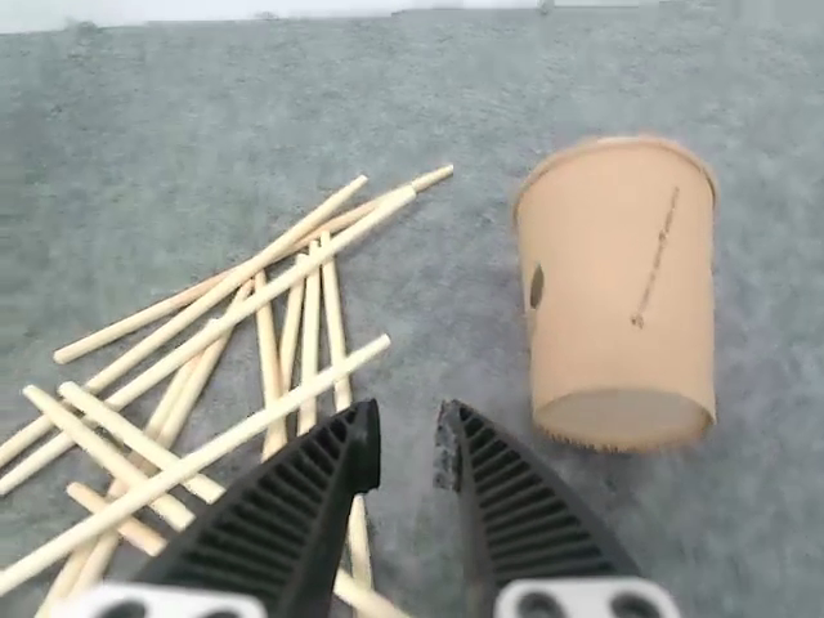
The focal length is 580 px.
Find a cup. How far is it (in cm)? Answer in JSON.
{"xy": [625, 290], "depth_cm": 16.7}
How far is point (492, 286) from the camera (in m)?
0.239
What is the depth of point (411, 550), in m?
0.181
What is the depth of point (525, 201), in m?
0.201
